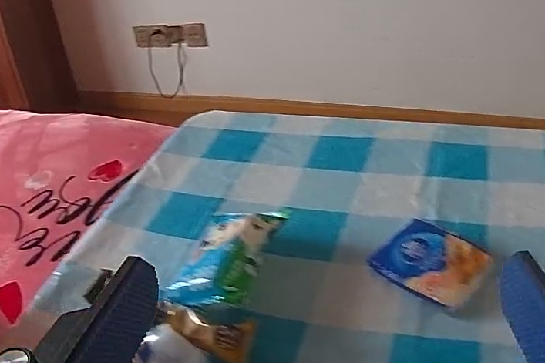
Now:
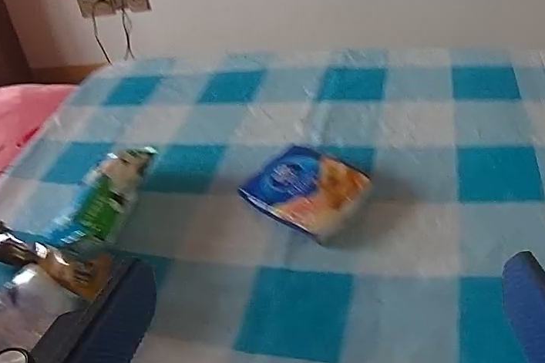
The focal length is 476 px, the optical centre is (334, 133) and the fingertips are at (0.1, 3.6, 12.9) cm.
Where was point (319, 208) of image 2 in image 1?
[449, 283]
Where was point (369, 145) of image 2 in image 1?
[481, 222]
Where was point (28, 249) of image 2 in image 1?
[154, 306]
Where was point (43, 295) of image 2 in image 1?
[182, 357]
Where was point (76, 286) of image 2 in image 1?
[216, 348]
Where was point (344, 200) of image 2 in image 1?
[471, 276]
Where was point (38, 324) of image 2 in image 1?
out of view
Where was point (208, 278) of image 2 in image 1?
[346, 343]
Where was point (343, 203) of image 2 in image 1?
[470, 278]
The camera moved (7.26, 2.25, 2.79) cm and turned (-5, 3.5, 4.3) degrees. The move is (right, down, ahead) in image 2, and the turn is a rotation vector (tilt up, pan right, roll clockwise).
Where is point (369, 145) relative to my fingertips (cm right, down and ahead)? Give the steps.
In image 1: (481, 222)
Lens distortion: too large to triangulate
Depth by eye: about 34.3 cm
Right of the camera = (x - centre x) * depth / focal length = (369 - 334) * 34.3 / 476 = 2.5 cm
Down from the camera = (y - centre y) * depth / focal length = (145 - 133) * 34.3 / 476 = 0.9 cm
From the fingertips = (right, down, depth) - fingertips = (2.5, 0.9, 34.3) - (0.1, 3.6, 12.9) = (2.4, -2.7, 21.4) cm
Would the fingertips close on that exact spot? no
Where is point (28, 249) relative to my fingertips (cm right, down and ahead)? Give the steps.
In image 1: (154, 306)
Lens distortion: too large to triangulate
Depth by eye: about 26.0 cm
Right of the camera: about -20.2 cm
Down from the camera: about 7.7 cm
From the fingertips = (right, down, depth) - fingertips = (-20.2, 7.7, 26.0) - (0.1, 3.6, 12.9) = (-20.3, 4.1, 13.1) cm
Would the fingertips close on that exact spot? no
